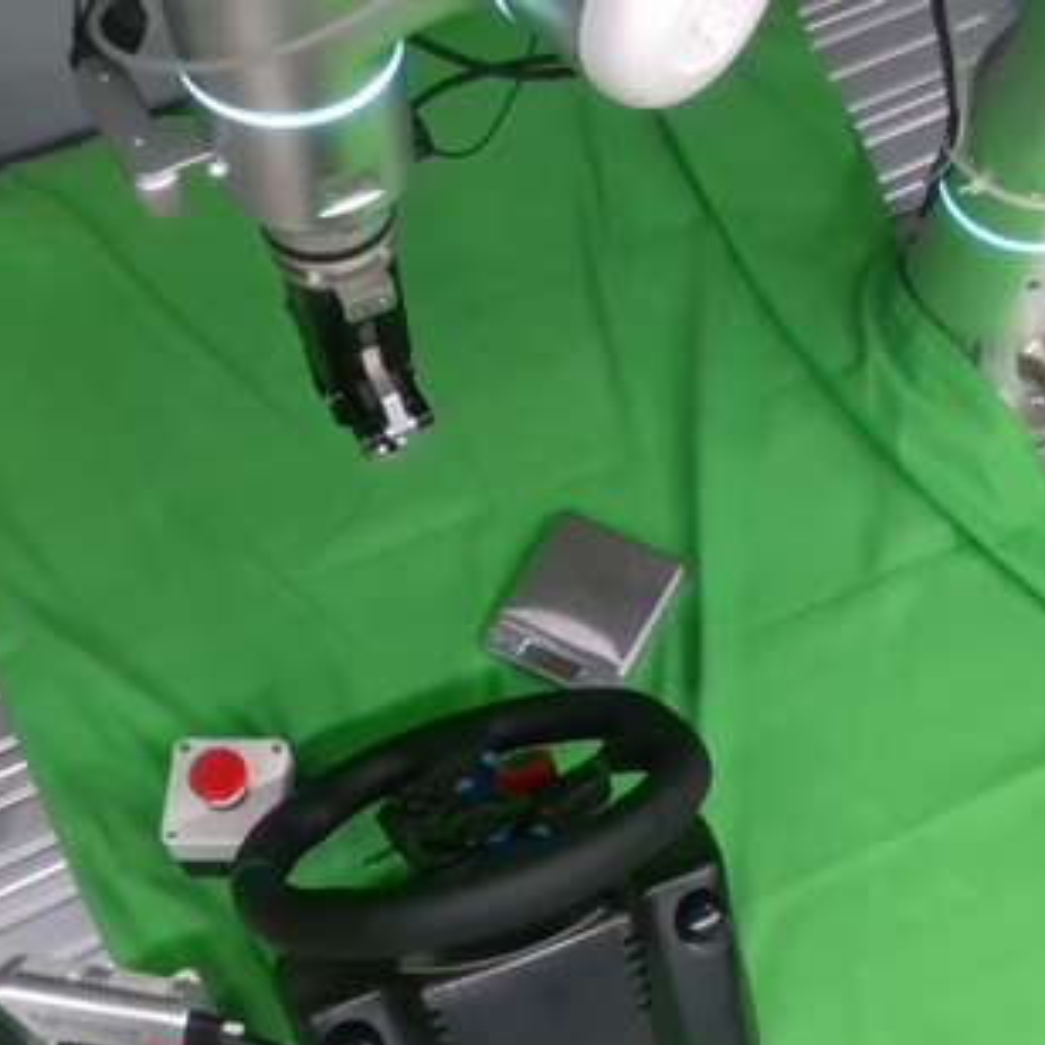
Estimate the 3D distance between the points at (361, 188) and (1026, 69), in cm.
46.0
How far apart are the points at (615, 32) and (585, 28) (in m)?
0.015
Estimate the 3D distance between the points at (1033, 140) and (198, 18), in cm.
56.5
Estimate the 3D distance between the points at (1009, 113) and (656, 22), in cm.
45.3
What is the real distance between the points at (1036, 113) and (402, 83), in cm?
44.9
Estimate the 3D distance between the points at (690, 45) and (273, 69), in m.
0.174
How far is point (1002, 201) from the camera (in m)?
1.046
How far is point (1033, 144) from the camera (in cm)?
99.7
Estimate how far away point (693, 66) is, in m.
0.645
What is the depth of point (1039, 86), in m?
0.962
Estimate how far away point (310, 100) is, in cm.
66.9
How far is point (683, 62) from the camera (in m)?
0.639
